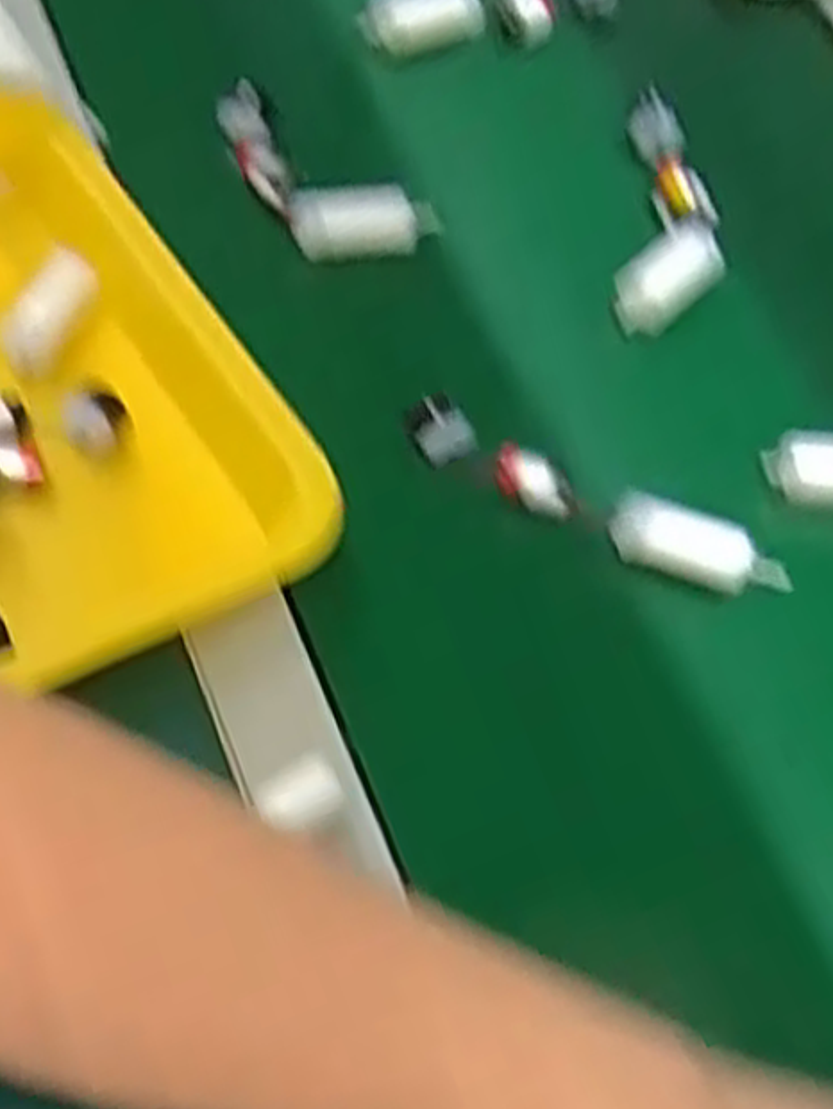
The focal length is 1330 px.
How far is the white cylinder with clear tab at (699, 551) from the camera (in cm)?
51.0
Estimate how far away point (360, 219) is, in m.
0.57
